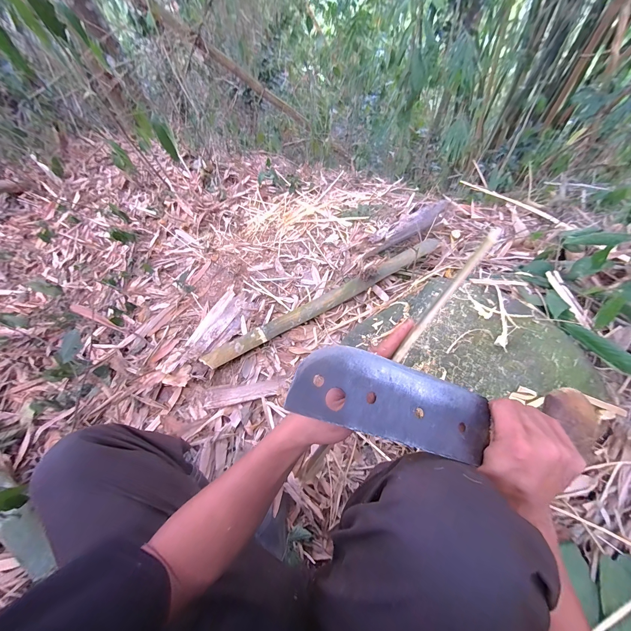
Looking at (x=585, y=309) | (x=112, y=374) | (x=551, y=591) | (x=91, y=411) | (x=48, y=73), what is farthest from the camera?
(x=48, y=73)

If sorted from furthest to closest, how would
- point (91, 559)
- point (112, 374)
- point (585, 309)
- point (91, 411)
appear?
1. point (112, 374)
2. point (91, 411)
3. point (585, 309)
4. point (91, 559)

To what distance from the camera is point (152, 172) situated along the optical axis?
1639mm

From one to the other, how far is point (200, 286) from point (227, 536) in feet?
3.580

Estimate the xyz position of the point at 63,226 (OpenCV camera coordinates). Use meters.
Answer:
(-1.340, -0.473, 1.443)

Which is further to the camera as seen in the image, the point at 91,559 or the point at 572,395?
the point at 572,395

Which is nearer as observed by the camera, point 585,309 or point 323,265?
point 585,309

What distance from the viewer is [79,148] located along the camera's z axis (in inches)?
79.70

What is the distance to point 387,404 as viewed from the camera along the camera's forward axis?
9.87 inches

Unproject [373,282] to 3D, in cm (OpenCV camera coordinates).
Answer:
(22.7, -12.8, 106.0)

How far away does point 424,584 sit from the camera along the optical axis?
195 millimetres

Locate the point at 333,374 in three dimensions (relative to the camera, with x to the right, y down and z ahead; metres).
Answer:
(0.016, 0.052, 0.240)

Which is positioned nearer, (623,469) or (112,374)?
(623,469)

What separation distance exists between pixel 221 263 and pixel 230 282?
0.139 m

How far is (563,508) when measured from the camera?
528 mm

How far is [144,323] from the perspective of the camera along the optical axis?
1093 millimetres

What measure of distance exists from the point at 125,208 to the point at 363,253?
131.9 cm

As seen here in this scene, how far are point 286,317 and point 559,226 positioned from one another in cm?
104.9

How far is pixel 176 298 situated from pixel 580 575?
54.87 inches

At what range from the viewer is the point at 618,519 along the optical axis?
1.622ft

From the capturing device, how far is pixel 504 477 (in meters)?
0.252

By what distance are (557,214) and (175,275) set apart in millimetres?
1617

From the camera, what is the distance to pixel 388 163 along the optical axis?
1888mm
